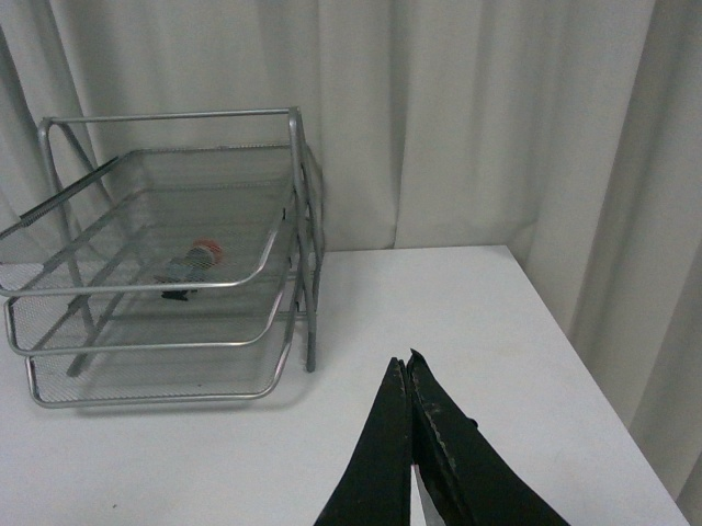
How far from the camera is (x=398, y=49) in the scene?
0.563m

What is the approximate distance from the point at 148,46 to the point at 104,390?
42.0 cm

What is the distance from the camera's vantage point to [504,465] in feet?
0.219

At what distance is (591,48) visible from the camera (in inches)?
20.82

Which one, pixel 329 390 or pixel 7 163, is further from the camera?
pixel 7 163

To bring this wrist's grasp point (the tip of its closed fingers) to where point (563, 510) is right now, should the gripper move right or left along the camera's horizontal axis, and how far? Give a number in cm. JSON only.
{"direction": "right", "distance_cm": 16.8}

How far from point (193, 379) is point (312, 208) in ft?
0.923

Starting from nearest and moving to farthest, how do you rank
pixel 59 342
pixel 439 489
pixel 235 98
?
pixel 439 489 < pixel 59 342 < pixel 235 98

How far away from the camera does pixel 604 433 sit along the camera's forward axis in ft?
1.379

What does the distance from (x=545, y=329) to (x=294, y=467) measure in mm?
352

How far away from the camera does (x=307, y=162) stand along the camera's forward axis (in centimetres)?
60.9

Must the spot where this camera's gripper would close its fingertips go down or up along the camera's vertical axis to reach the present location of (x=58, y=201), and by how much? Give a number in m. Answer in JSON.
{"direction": "up", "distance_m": 0.098}

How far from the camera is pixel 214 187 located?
64.0 cm

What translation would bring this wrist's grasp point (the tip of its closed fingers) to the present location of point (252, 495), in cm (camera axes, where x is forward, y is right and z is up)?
(28.1, -9.4, -17.8)

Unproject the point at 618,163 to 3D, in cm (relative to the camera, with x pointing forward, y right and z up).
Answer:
(62.5, 38.5, 15.1)

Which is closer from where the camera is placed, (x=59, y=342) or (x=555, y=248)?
(x=59, y=342)

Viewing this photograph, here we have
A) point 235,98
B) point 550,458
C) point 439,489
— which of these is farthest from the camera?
point 235,98

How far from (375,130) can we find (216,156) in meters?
0.226

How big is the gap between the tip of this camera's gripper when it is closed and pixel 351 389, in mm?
397

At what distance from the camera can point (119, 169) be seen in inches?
24.50

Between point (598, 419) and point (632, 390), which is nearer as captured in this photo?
point (598, 419)

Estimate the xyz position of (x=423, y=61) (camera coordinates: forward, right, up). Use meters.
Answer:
(0.564, 0.094, 0.268)

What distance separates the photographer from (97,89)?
1.855ft

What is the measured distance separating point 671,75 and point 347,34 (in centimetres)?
42.1

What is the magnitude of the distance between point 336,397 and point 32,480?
0.294 metres

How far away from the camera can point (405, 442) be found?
7.2 cm

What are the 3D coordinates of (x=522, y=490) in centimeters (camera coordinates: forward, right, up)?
(6.2, 2.4, -3.2)
